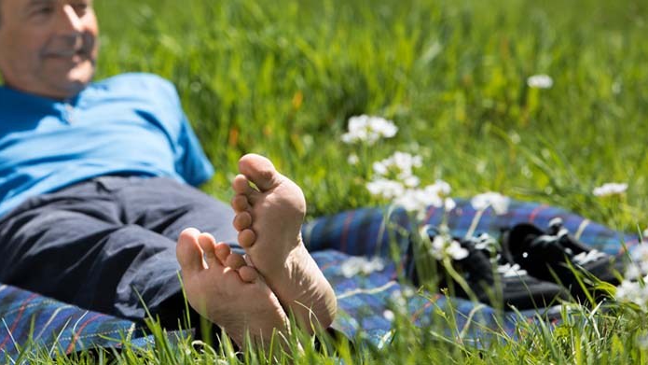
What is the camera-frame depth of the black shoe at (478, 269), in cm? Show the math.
Opposite edges: (407, 251), (571, 296)
Physical size across the view ≈ 36.6 cm
Size in the image = √((571 − 407)² + (296 − 251)²) = 170 px
Focal length ≈ 1100 px
Depth = focal length × physical size / size in the image = 1100 × 36.6 / 170 = 236.8 cm
